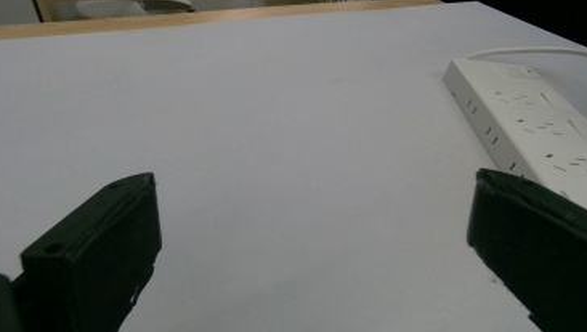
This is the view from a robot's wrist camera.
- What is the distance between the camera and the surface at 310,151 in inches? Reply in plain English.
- The surface at 310,151 has a depth from the camera of 10.5 in.
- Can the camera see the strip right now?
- Yes.
